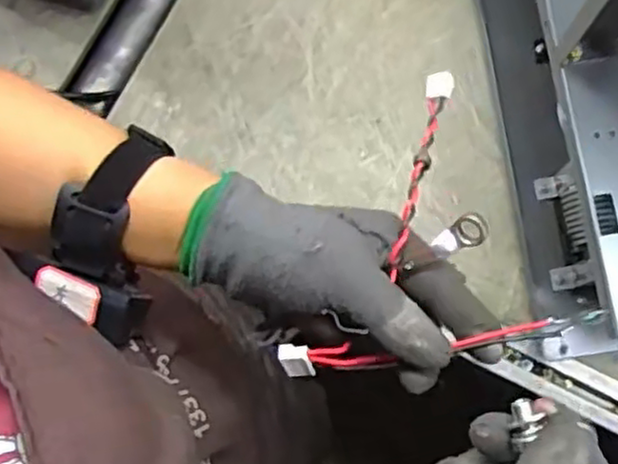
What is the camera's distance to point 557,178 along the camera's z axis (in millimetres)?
572

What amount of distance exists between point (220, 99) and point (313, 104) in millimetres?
82

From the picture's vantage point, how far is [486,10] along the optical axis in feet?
2.036

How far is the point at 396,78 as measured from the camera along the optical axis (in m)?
0.613

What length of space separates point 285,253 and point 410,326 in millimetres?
68

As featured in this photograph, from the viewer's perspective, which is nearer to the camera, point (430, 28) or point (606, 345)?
point (606, 345)

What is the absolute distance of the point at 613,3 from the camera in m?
0.399

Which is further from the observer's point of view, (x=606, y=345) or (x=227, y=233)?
(x=606, y=345)

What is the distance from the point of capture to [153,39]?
2.101 ft

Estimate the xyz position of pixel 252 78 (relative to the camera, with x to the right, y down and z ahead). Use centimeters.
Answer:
(-4.9, -13.6, 62.5)

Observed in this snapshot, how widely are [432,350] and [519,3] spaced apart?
15.89 inches

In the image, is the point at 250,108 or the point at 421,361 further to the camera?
the point at 250,108

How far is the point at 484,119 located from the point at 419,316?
33.3 cm

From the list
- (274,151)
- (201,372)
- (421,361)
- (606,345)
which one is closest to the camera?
(421,361)

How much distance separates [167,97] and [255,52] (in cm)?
8.8

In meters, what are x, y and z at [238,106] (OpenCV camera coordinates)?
(-0.061, -0.110, 0.619)

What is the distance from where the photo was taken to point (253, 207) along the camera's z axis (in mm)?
344

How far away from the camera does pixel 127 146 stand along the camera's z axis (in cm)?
36.1

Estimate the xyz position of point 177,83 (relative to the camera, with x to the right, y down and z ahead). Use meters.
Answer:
(-0.115, -0.131, 0.628)

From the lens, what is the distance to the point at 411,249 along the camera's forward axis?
0.347 meters

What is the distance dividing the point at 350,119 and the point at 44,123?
31.3 centimetres

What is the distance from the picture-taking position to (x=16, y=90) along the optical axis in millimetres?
361

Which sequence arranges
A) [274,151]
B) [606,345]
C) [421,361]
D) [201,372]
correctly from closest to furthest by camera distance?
[421,361]
[201,372]
[606,345]
[274,151]
